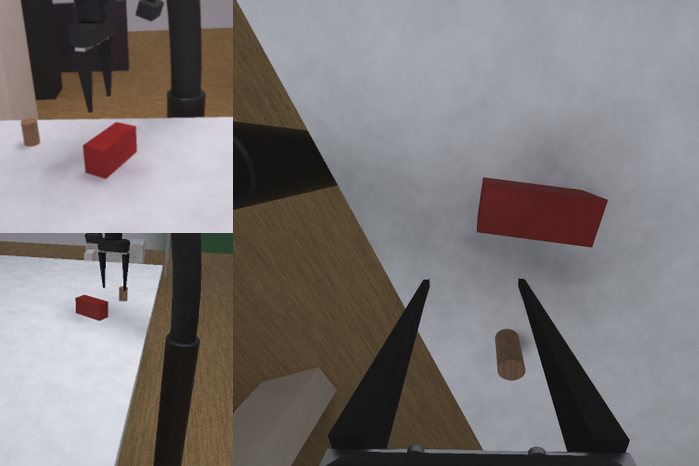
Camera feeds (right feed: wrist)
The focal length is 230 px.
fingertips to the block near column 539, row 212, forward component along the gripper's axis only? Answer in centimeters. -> Approximately 2.8 centimeters
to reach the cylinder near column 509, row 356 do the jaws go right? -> Yes
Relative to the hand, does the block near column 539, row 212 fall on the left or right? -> Right
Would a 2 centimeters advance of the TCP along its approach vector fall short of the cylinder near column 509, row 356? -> Yes
